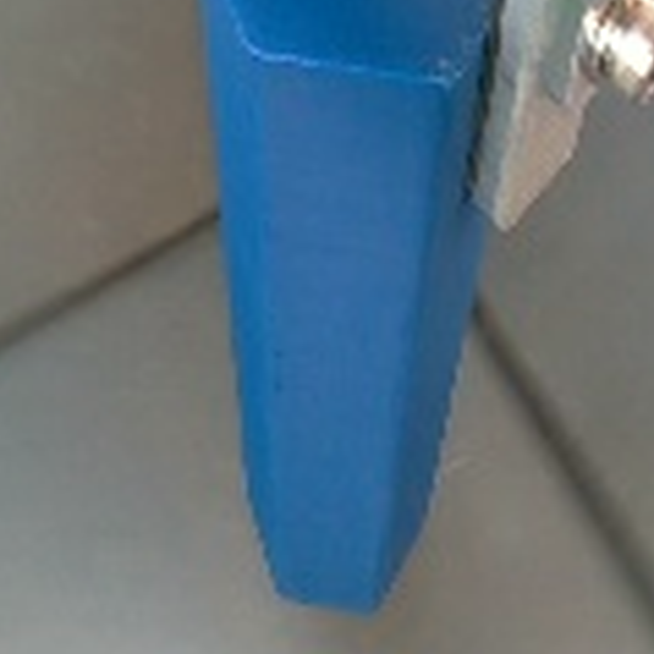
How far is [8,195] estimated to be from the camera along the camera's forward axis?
35.7cm

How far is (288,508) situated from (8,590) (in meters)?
0.177

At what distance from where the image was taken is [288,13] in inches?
4.67

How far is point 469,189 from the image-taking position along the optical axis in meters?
0.137

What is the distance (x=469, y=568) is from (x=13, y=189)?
219 mm

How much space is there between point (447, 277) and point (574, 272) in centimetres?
21.8

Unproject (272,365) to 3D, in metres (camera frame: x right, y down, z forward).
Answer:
(-0.010, 0.005, 0.164)

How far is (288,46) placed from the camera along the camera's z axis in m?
0.115

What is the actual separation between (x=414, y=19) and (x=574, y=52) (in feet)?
0.072

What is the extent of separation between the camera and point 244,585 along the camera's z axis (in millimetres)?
338

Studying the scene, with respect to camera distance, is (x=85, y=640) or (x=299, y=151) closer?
(x=299, y=151)

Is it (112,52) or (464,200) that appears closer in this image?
(464,200)

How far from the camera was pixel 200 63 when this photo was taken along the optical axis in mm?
380

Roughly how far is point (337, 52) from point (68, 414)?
0.904 feet

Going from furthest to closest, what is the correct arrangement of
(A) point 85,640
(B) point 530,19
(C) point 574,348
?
1. (C) point 574,348
2. (A) point 85,640
3. (B) point 530,19

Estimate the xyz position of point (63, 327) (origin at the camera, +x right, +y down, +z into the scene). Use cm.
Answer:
(-11.4, -0.1, 37.7)

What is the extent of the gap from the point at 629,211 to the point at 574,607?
4.70 inches

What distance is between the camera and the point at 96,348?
1.229 feet

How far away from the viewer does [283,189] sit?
0.426ft

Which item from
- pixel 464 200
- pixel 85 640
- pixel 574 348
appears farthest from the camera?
pixel 574 348

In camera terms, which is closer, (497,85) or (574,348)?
(497,85)

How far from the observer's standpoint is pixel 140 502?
349 millimetres

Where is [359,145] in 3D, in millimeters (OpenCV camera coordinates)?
(5, -19, 121)
